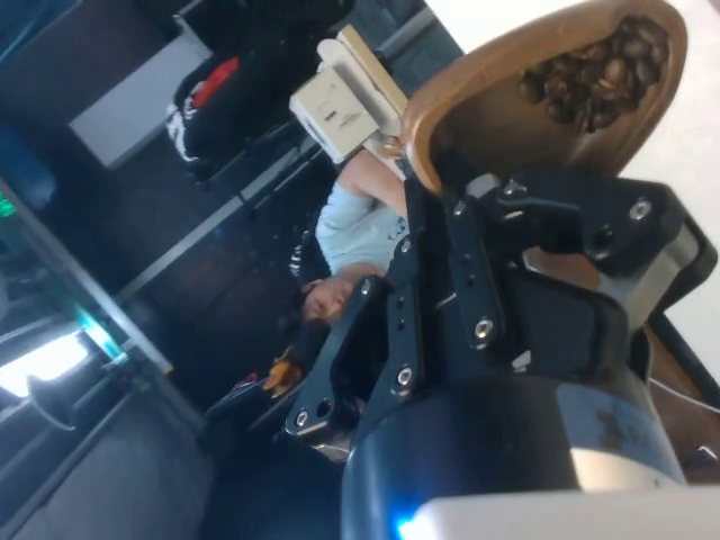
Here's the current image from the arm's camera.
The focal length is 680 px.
depth at point 125,190:
4.62 m
estimated depth of point 171,429:
4.41 m
point 201,74 depth value:
2.61 m
point 43,419 or point 161,426 farther away:
Point 161,426
point 43,419 ↔ point 80,272 distance:
1.23 m
camera depth of point 225,484:
4.09 m
viewer distance to point 80,272:
4.37 m
